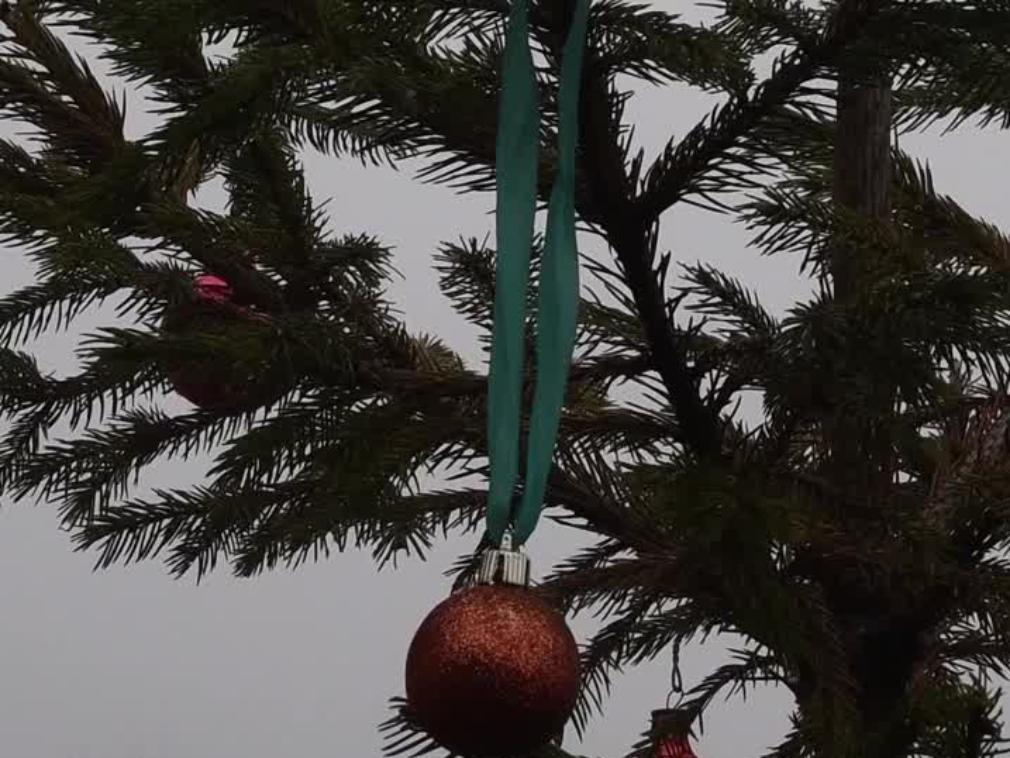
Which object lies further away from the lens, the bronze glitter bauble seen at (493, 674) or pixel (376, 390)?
pixel (376, 390)
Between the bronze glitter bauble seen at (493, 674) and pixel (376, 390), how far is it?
7.8 inches
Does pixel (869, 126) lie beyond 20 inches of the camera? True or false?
true
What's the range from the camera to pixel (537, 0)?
34.5 inches
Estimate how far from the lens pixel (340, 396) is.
38.7 inches
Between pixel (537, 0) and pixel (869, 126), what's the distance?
12.9 inches
